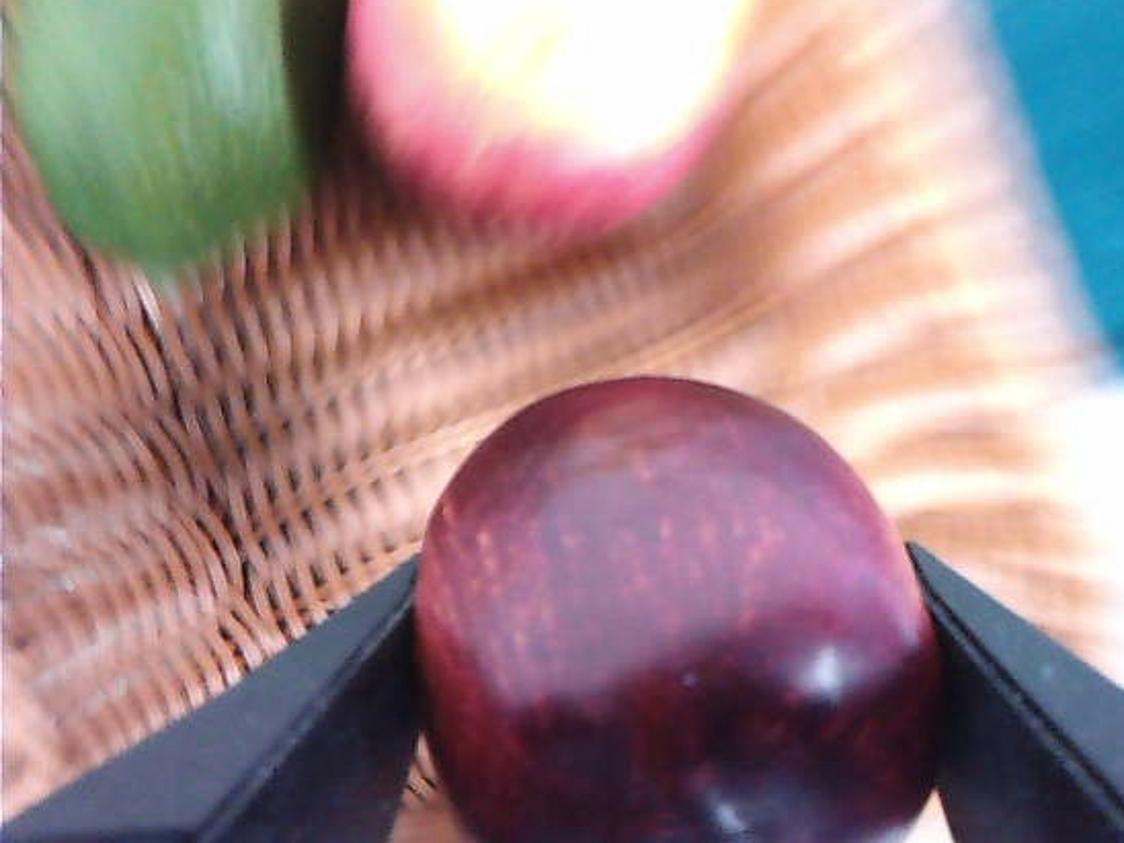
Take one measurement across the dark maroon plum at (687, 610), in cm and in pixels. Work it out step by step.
True size ≈ 5.6 cm
Edges: (417, 610), (924, 610)
Size in pixels = 924 − 417 = 507 px
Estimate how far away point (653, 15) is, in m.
0.146
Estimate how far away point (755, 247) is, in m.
0.211
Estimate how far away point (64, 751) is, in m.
0.156
